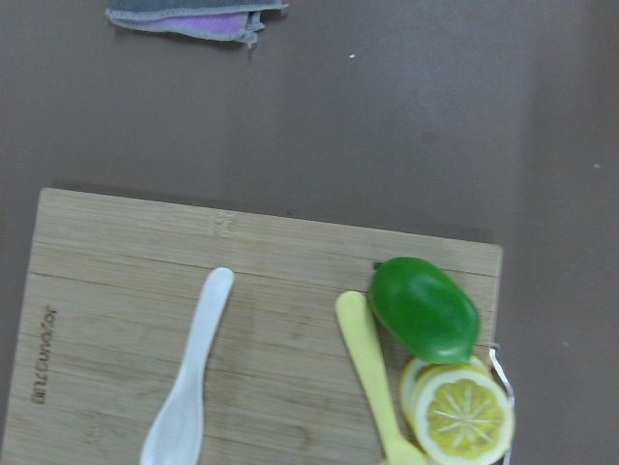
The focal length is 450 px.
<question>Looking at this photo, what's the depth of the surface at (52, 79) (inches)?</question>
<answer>About 13.8 in.</answer>
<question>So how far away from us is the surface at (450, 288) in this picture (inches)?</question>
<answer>About 9.8 in.</answer>
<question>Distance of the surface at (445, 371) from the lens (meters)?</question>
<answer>About 0.269 m.</answer>
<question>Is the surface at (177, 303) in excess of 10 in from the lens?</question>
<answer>Yes.</answer>
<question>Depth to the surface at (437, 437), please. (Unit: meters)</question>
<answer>About 0.266 m.</answer>
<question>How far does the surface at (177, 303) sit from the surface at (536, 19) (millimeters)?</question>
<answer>About 315 mm.</answer>
